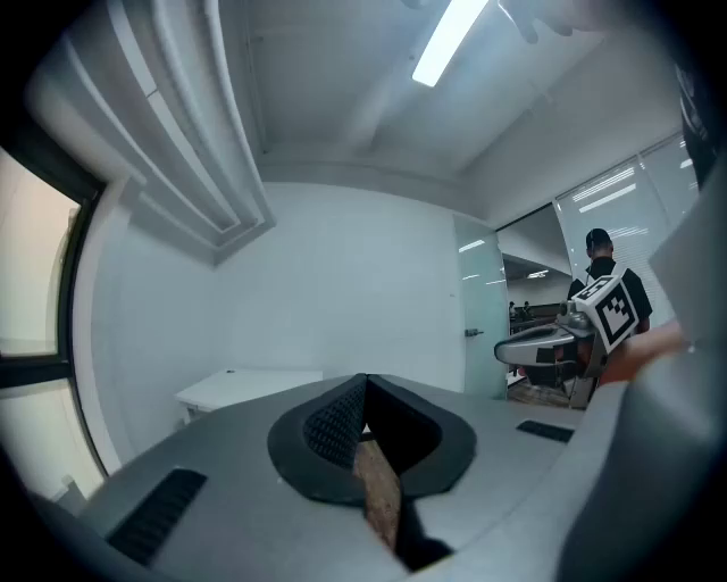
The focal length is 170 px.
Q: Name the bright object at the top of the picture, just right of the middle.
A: A ceiling light
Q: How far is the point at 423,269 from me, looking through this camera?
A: 1.72 m
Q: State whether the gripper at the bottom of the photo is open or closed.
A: Mostly closed
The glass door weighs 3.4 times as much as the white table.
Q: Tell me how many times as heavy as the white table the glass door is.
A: The glass door is 3.4 times as heavy as the white table.
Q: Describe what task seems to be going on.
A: Someone seems to be using hand-held grippers to handle objects in a room, though the exact task isn't clear.
